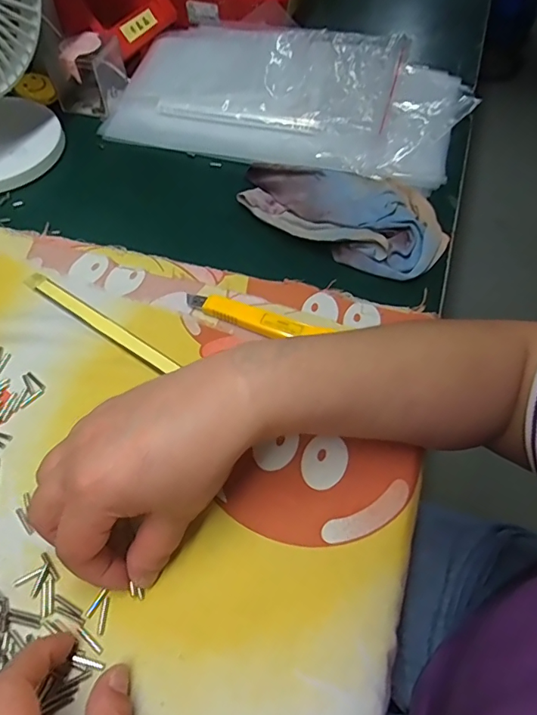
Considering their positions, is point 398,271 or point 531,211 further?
point 531,211

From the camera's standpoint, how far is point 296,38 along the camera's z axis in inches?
20.02

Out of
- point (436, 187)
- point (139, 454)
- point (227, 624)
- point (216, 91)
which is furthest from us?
point (216, 91)

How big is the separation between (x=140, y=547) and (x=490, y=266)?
1.664m

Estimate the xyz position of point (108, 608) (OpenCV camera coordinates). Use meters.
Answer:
(-0.085, 0.133, 0.251)

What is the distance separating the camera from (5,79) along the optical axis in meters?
0.388

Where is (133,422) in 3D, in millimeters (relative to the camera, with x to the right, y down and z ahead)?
(-62, 30, 219)

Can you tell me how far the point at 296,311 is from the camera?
1.176 ft

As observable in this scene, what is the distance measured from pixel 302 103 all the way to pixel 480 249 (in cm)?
133.3

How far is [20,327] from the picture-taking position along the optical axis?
34.3 cm

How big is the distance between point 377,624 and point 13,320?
12.24 inches

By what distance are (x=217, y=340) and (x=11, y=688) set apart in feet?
0.721

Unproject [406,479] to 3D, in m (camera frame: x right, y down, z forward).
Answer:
(0.085, 0.075, 0.291)

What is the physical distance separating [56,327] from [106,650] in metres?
0.211

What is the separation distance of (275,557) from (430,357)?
0.142 metres

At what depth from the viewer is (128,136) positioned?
18.68 inches

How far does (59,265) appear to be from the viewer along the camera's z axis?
379mm

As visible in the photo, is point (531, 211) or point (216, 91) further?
point (531, 211)

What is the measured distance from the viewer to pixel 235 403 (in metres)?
0.222

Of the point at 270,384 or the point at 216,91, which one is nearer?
the point at 270,384

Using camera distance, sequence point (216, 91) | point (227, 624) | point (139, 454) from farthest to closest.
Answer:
point (216, 91) → point (227, 624) → point (139, 454)

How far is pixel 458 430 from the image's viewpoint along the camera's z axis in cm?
28.2

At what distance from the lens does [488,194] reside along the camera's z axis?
152.7 cm
